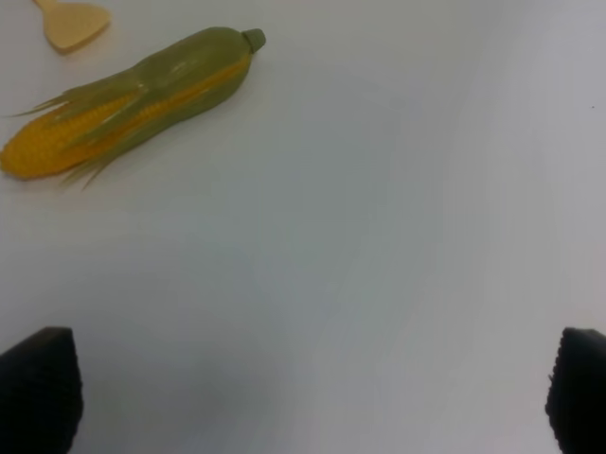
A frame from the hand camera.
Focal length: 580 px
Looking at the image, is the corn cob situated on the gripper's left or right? left
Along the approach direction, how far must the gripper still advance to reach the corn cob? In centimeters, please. 30.3
